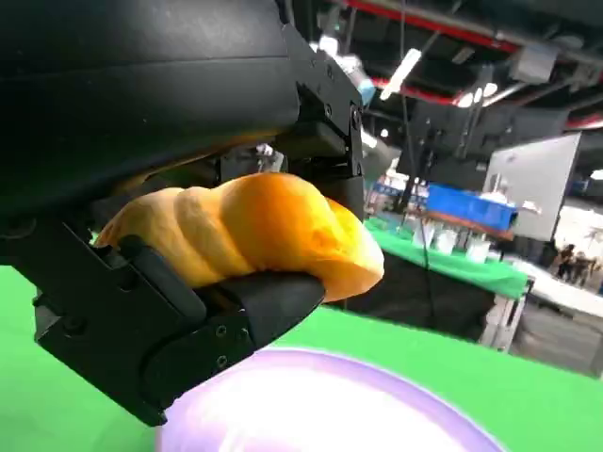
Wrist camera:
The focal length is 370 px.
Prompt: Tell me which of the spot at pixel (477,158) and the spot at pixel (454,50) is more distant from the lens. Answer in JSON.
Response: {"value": "spot at pixel (454,50)"}

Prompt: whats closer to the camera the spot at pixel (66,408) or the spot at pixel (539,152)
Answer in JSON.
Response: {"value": "spot at pixel (66,408)"}

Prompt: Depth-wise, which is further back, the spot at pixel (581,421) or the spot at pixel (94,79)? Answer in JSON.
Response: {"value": "spot at pixel (581,421)"}

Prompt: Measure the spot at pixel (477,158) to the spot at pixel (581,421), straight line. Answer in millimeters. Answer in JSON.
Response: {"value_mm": 1923}

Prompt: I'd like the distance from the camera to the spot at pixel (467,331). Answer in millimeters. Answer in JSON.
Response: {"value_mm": 900}

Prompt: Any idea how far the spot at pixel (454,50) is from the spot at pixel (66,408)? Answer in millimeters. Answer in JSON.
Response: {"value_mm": 5520}

